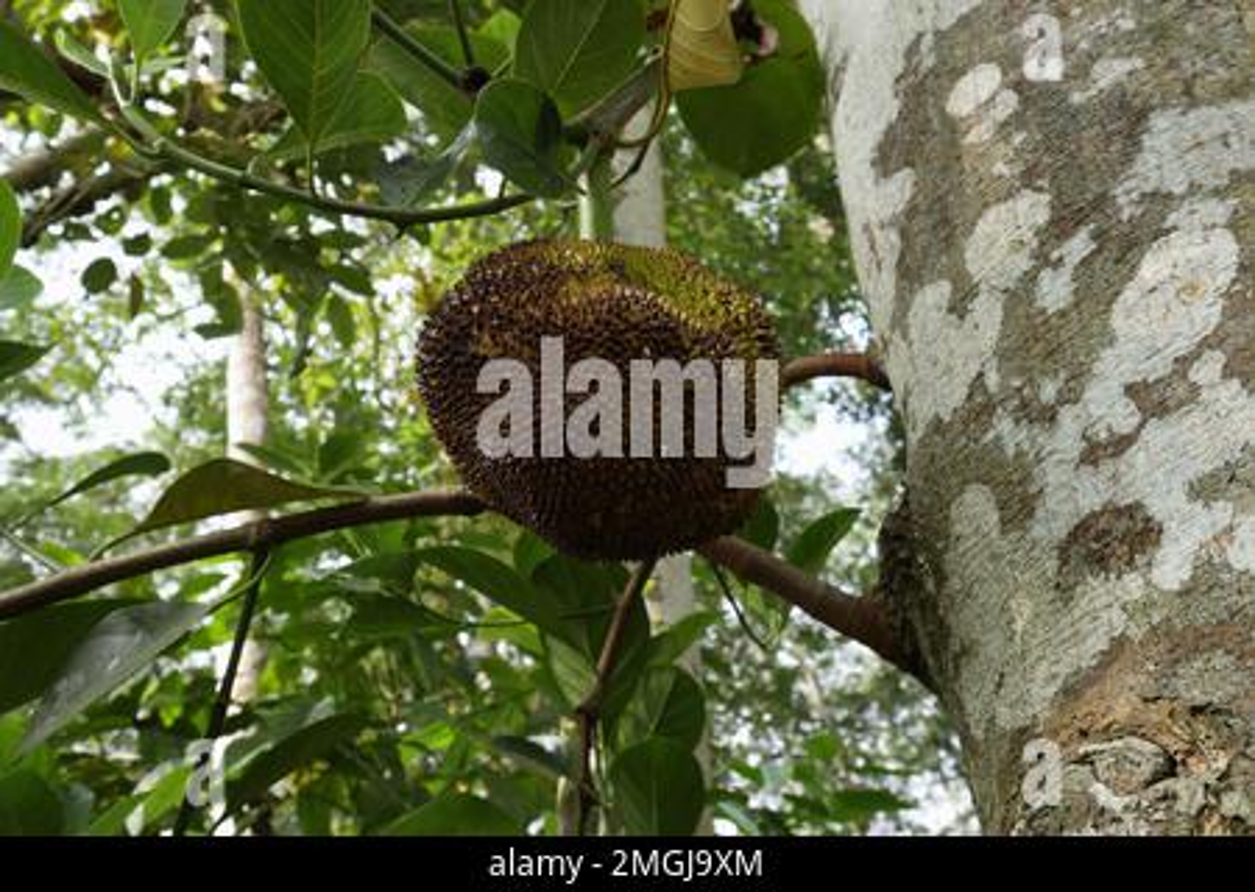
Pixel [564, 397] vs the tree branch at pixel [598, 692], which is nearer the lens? Measured from the camera, the closer of pixel [564, 397] and the tree branch at pixel [598, 692] is pixel [564, 397].
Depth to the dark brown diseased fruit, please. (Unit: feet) Judging by eye, the dark brown diseased fruit is 4.1 feet from the camera.
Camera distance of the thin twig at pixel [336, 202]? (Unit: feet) From the lens, the thin twig at pixel [336, 202] is about 4.5 feet away.
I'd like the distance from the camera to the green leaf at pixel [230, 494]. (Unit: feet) The depth at the green leaf at pixel [230, 494] is 4.4 feet.
